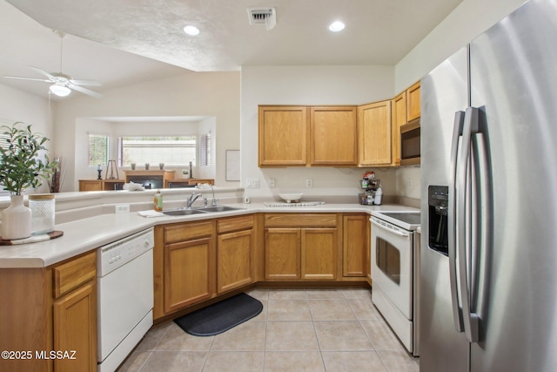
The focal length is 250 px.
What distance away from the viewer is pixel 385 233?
217 centimetres

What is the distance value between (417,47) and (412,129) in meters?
1.16

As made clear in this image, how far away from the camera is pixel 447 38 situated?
2.27 m

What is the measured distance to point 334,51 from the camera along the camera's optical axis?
2967 mm

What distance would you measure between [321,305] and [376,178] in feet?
5.69

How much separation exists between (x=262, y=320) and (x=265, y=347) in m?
0.36

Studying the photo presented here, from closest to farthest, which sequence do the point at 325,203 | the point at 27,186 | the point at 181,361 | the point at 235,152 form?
the point at 27,186 < the point at 181,361 < the point at 325,203 < the point at 235,152

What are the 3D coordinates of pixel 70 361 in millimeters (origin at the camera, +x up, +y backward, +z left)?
(-819, -1185, 971)

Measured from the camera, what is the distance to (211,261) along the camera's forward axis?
2322 mm

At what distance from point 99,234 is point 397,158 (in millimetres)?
2667

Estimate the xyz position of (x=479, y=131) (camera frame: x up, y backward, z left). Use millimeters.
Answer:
(185, -870, -692)

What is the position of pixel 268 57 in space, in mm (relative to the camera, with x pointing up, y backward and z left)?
(1571, -3088, 122)

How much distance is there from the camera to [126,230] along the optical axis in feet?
5.31

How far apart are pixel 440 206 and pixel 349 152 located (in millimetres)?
1974

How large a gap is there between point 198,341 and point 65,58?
5.39 meters

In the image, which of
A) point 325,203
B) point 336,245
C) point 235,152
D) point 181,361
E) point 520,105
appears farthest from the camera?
point 235,152

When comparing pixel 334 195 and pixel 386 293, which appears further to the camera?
pixel 334 195

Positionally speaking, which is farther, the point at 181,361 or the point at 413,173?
the point at 413,173

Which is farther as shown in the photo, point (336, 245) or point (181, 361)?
point (336, 245)

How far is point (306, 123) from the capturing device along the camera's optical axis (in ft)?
10.00

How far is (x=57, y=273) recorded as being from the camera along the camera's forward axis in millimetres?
1115

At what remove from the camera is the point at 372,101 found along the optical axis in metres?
3.25

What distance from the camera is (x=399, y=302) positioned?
1907mm
